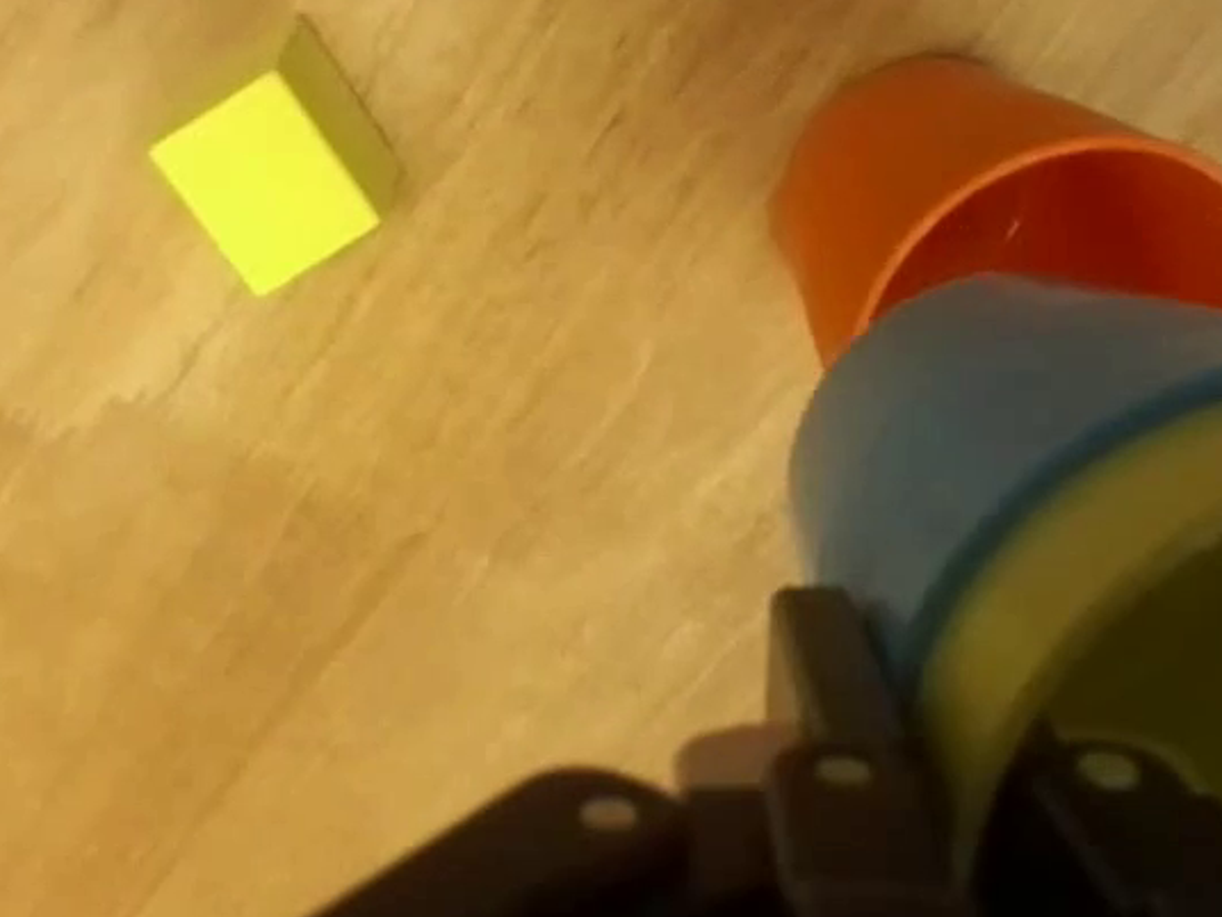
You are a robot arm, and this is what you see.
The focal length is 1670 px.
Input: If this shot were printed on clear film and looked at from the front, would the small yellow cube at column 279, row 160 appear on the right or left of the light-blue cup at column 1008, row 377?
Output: left
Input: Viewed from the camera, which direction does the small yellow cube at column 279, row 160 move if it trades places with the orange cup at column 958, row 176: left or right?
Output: right
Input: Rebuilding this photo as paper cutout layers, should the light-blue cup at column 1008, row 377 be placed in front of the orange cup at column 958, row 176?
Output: yes
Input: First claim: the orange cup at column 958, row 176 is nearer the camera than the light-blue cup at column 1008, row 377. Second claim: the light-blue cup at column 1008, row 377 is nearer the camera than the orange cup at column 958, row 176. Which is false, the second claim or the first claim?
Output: the first claim
